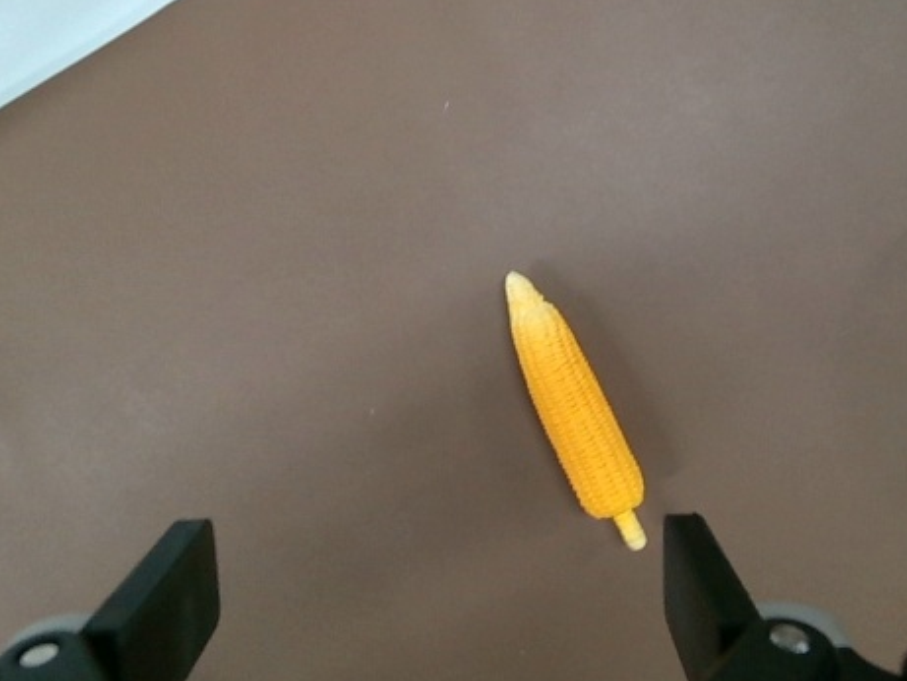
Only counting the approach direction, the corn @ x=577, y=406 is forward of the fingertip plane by 343 millimetres.
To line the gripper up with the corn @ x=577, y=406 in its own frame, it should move 71 millimetres right and 87 millimetres down.
